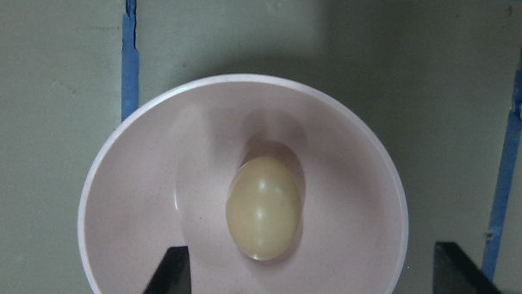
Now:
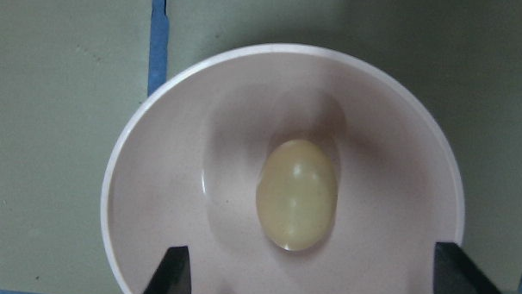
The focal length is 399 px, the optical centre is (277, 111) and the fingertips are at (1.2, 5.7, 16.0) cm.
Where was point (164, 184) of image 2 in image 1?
[138, 205]
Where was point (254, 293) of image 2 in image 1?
out of view
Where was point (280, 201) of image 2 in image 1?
[248, 215]
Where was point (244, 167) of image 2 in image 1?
[214, 185]
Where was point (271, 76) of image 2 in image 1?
[235, 101]
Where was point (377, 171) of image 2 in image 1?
[337, 182]
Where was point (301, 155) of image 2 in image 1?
[265, 171]
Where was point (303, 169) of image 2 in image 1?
[268, 184]
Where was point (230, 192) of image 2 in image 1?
[202, 209]
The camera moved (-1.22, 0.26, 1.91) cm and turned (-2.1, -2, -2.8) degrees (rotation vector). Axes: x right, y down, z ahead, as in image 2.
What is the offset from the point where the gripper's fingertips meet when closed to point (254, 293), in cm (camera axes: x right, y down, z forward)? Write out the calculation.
Match in image 1: out of view, so can't triangulate
Depth by eye ≈ 21.1 cm
Right of the camera = (x - centre x) * depth / focal length = (254 - 277) * 21.1 / 399 = -1.2 cm
Down from the camera = (y - centre y) * depth / focal length = (293 - 111) * 21.1 / 399 = 9.6 cm
From the fingertips = (right, down, depth) - fingertips = (-1.2, 9.6, 21.1) - (1.2, 5.7, 16.0) = (-2.4, 3.9, 5.1) cm
Between the fingers? no
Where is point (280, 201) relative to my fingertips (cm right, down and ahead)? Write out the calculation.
Match in image 1: (248, 215)
Lens distortion: small
Without the rotation = (248, 215) rotated by (2.1, 2, 2.8) degrees = (258, 198)
Disparity in x = 258 - 280 = -22 px
Pixels from centre = 258 - 277 = -19 px
Depth = (focal length * move right - pixels from centre * move ahead) / disparity = (399 * (-1.22) - (-19) * 1.91) / (-22) = (-486.78 - (-36.29)) / (-22) = -450.49 / (-22) = 20.5 cm
Right of the camera = (x - centre x) * depth / focal length = (280 - 277) * 20.5 / 399 = 0.2 cm
Down from the camera = (y - centre y) * depth / focal length = (201 - 111) * 20.5 / 399 = 4.6 cm
From the fingertips = (right, down, depth) - fingertips = (0.2, 4.6, 20.5) - (1.2, 5.7, 16.0) = (-1.0, -1.1, 4.5) cm
Between the fingers? no
